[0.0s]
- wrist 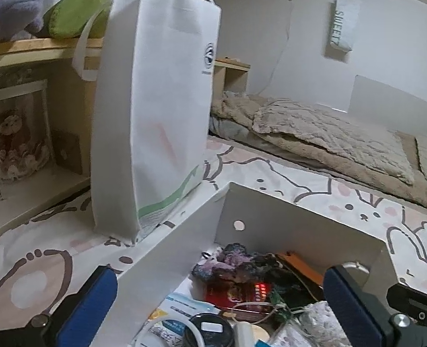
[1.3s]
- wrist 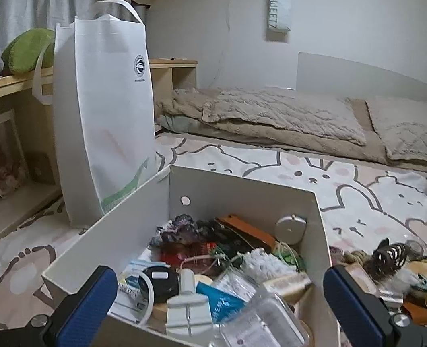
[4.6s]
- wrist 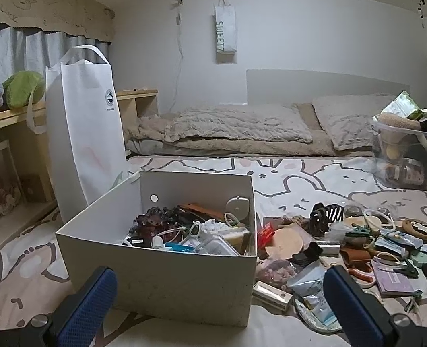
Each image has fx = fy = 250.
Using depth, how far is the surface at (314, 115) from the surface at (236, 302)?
1.225 m
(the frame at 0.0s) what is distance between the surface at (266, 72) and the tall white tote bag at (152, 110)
1.089 m
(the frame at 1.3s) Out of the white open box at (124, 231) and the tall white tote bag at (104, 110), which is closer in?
the white open box
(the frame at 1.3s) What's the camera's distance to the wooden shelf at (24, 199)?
0.445 m
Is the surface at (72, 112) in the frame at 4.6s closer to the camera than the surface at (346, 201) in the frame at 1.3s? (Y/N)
Y
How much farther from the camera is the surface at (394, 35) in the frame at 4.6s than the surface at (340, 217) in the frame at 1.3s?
0.636 m
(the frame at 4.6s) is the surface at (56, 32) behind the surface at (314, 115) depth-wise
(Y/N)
N
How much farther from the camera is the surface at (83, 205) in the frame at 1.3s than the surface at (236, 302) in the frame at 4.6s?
0.143 m
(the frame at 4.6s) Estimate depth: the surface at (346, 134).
1.028 m
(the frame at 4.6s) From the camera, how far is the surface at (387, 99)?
1.172 m
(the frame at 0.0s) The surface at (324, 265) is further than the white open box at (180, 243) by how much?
0.072 m
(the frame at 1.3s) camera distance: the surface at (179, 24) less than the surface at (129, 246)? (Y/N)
N
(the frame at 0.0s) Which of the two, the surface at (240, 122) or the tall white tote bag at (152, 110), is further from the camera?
the surface at (240, 122)
